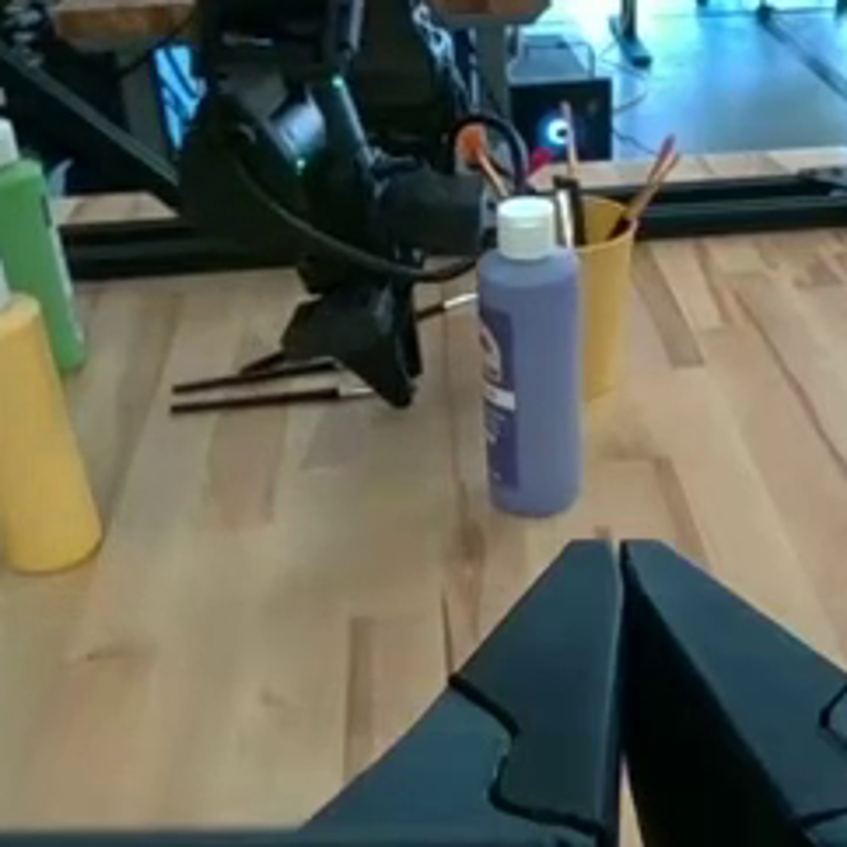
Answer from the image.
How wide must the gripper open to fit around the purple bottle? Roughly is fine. ~5 centimetres
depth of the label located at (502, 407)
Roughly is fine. ~57 centimetres
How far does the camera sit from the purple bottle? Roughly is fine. ~53 centimetres
